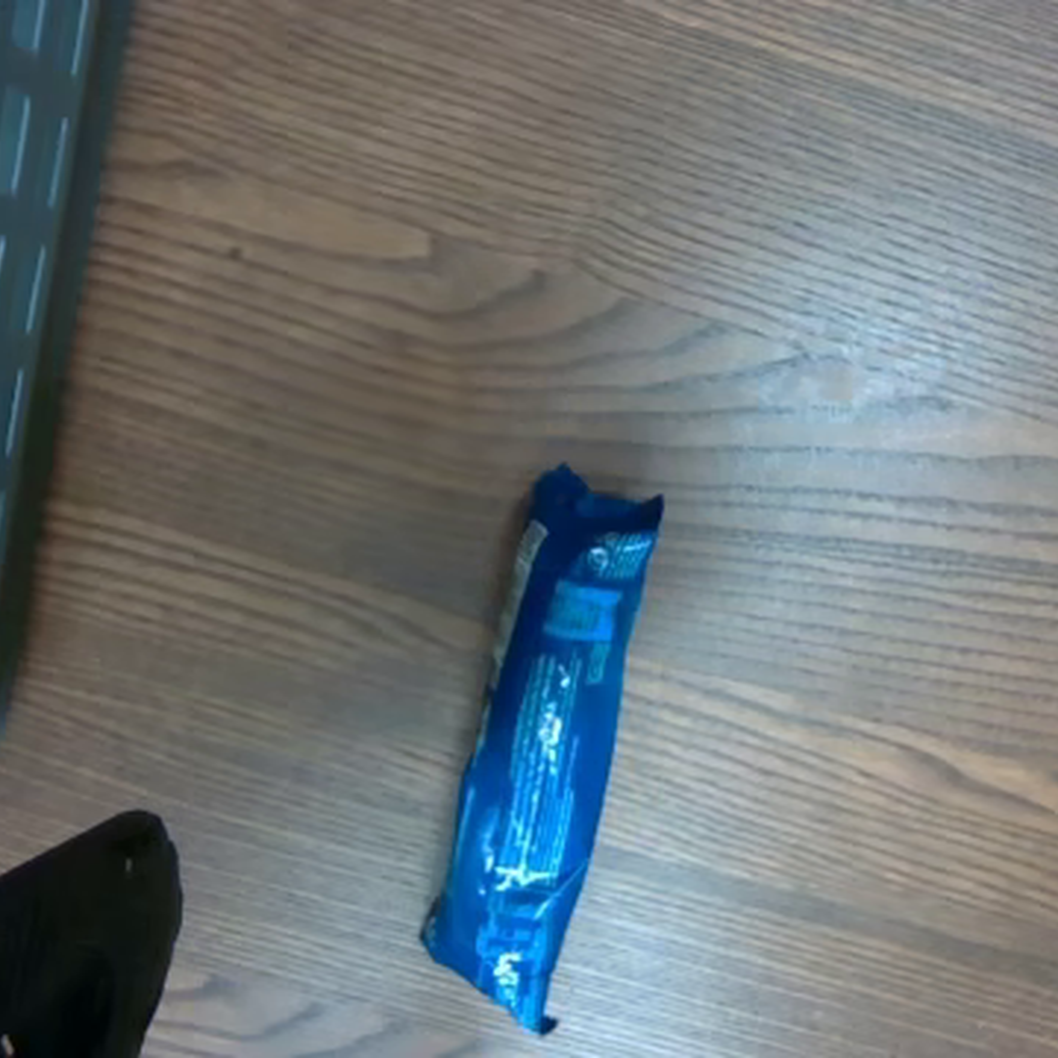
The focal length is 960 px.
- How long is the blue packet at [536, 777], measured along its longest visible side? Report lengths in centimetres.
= 17.1
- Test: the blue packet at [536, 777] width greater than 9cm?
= no
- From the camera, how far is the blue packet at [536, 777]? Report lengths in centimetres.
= 30.8
